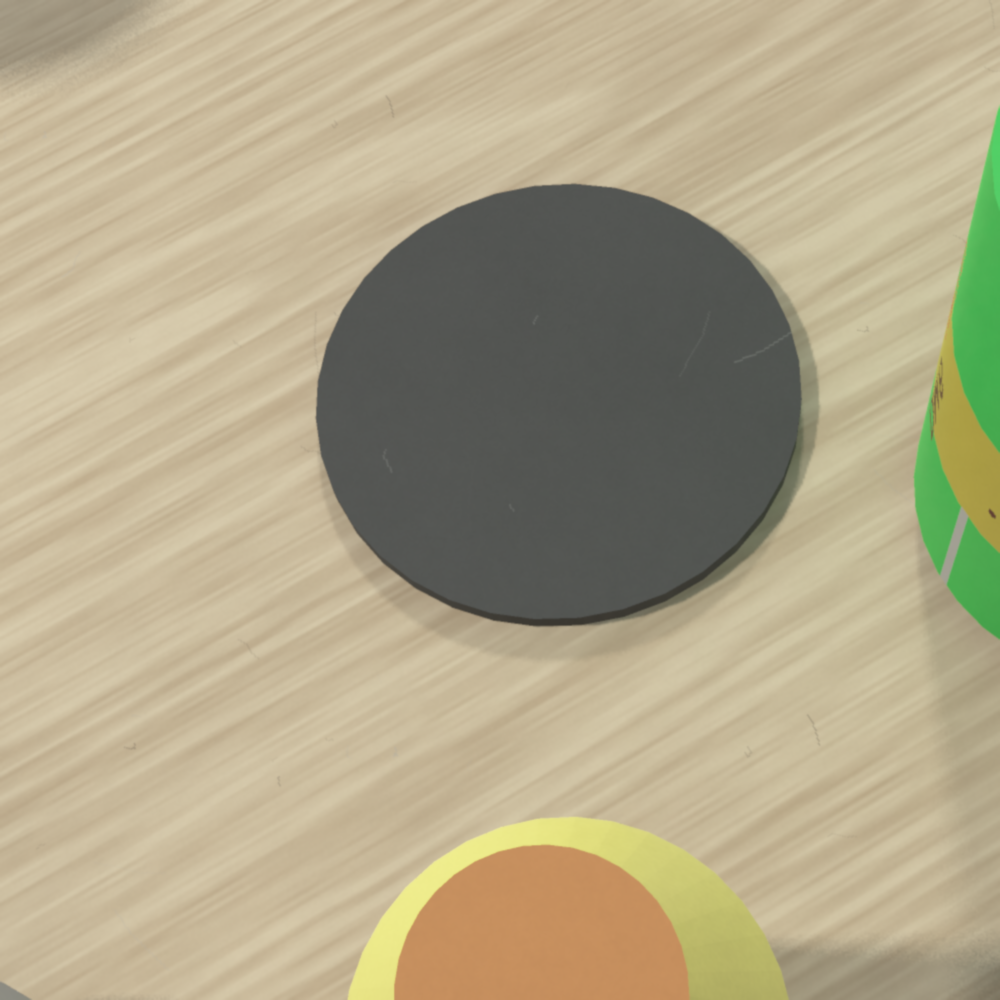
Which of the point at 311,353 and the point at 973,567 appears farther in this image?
the point at 311,353

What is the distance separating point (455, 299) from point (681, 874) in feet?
0.519

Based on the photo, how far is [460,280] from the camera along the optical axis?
35.5cm

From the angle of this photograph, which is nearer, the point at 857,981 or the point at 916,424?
the point at 857,981

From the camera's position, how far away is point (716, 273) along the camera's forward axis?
1.146 feet

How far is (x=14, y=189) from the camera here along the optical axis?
1.242 ft

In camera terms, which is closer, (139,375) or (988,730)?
(988,730)

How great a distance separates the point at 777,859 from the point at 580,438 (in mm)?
83

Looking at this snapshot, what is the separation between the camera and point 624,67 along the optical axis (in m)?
0.375

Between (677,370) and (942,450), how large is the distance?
0.209ft

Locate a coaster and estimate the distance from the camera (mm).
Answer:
(559, 404), 342 mm

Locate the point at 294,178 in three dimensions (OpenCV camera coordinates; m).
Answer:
(-0.041, -0.064, 0.373)

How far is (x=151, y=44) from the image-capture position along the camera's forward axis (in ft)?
1.279

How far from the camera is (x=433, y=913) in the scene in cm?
19.3

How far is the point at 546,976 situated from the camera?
18.9 centimetres

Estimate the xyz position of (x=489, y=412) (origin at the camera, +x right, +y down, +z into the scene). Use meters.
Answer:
(-0.002, -0.016, 0.343)

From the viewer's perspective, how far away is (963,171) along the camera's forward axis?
35.7 cm

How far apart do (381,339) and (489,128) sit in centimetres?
5.3
